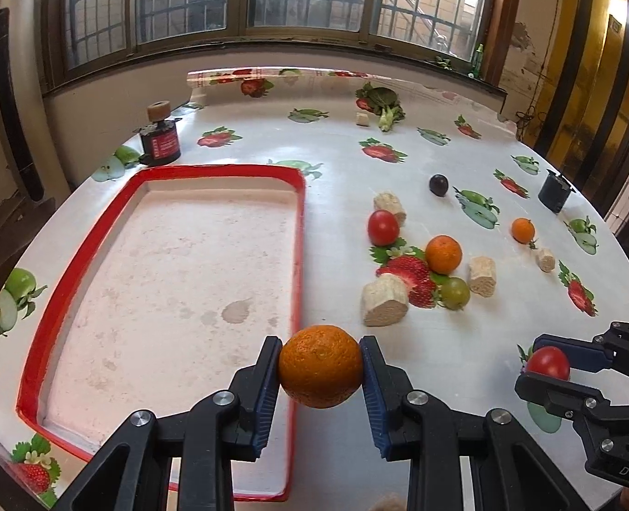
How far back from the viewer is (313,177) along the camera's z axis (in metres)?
0.349

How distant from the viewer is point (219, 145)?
0.407 meters

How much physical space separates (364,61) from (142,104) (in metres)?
1.187

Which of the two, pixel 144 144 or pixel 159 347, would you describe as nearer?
pixel 159 347

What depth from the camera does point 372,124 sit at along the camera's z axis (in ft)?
1.716

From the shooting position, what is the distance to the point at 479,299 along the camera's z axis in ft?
0.769

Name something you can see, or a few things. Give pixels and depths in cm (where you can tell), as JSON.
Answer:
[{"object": "tray", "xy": [298, 227]}, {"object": "orange", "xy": [321, 366], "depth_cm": 9.7}]

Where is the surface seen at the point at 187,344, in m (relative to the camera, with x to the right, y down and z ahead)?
(-0.091, 0.062, 0.181)

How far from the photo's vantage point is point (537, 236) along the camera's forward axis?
12.82 inches

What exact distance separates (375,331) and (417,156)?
1.135 ft

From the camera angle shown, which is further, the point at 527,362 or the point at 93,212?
the point at 93,212

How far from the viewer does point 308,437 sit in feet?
0.482

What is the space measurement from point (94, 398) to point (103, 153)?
1896 millimetres

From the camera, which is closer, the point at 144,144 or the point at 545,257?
the point at 545,257

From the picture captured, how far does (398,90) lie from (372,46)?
0.810 m

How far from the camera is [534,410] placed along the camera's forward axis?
0.507 ft

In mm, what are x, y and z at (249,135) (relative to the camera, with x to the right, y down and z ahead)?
(-108, -199, 434)

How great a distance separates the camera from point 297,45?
1.053 m
